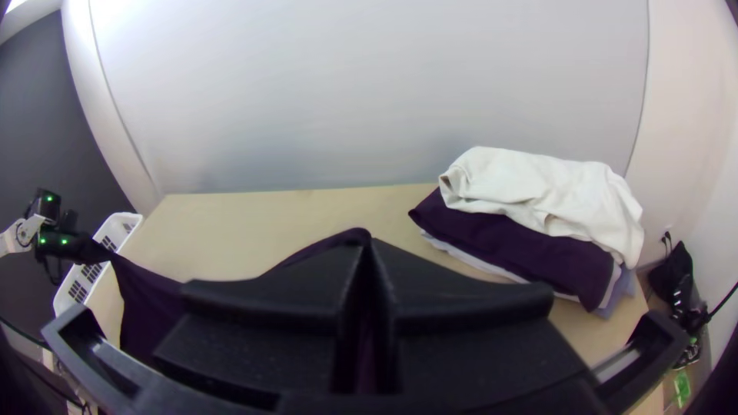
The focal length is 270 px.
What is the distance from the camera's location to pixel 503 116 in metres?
0.538

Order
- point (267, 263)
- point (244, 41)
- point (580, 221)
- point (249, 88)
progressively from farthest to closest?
point (249, 88) > point (244, 41) > point (267, 263) > point (580, 221)

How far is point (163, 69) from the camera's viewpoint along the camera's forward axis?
59.5 centimetres

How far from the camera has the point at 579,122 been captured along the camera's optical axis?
49.4 centimetres

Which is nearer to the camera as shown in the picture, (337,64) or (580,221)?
(580,221)

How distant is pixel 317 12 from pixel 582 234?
598 millimetres

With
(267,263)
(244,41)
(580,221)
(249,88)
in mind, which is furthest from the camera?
(249,88)

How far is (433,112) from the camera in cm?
56.8

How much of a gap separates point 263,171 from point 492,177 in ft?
2.115

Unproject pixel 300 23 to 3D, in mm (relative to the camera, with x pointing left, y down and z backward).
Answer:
(150, -332, -493)

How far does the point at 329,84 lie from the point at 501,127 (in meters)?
0.408

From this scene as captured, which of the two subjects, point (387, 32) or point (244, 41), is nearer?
point (387, 32)

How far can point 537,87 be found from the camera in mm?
481

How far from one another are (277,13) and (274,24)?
27 millimetres

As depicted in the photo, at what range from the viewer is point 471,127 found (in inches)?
22.44

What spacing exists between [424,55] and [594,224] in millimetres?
438

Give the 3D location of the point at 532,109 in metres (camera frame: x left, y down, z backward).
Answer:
(-0.373, -0.153, -0.512)

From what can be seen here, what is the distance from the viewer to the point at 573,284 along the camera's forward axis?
208 millimetres

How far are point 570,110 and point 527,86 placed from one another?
13.7 centimetres

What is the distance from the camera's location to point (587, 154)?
0.531 m

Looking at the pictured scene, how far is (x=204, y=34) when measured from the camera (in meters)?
0.522

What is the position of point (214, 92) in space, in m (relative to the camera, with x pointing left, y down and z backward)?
(0.433, -0.234, -0.622)
